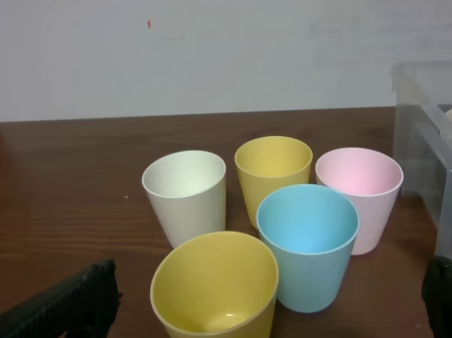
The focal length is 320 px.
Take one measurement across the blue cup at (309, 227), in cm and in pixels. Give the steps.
Actual size ≈ 10.1 cm
Opposite edges: (297, 184), (331, 304)
Apparent size = √((331 − 297)² + (304 − 184)²) = 125 px
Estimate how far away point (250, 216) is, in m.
0.342
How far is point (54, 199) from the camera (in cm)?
41.1
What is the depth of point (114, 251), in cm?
32.9
